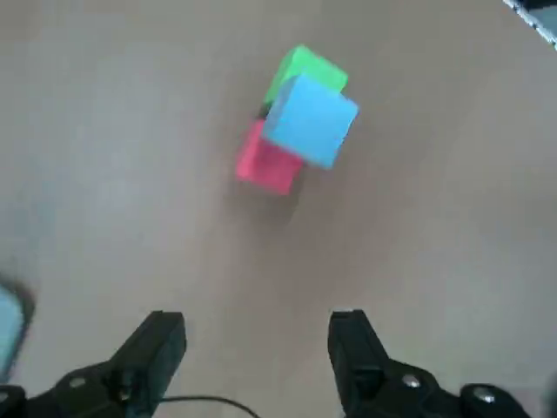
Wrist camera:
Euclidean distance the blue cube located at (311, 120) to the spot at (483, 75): 301 millimeters.
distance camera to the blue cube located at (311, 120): 293 millimeters.
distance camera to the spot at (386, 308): 499 millimeters.
